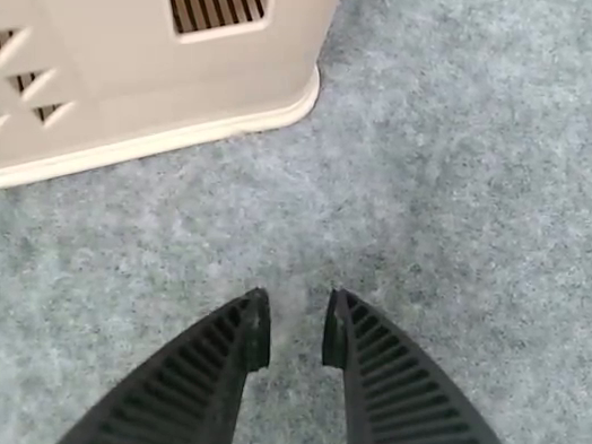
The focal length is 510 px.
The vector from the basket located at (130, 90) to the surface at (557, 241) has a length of fifteen centimetres.
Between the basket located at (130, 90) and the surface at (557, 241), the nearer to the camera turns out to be the basket located at (130, 90).
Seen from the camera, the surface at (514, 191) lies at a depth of eighteen centimetres.
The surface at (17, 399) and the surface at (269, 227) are nine centimetres apart.
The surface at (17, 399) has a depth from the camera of fourteen centimetres.
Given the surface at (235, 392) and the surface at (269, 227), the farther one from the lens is the surface at (269, 227).
